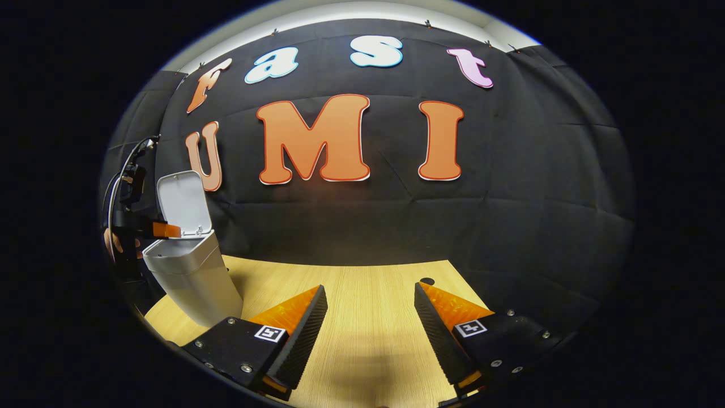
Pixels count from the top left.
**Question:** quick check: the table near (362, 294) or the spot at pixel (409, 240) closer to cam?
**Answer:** Looks like the table near (362, 294).

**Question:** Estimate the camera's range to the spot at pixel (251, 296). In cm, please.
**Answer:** The spot at pixel (251, 296) sits about 44.0 centimetres away.

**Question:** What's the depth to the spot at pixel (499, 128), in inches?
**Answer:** Its depth is about 18.1 inches.

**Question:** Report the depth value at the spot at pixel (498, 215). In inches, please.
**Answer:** Depth: 21.5 inches.

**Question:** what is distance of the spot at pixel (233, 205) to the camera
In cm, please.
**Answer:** The depth is 55.5 centimetres.

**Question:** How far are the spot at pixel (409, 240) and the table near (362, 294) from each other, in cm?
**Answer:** Around 26.3 centimetres, point to point.

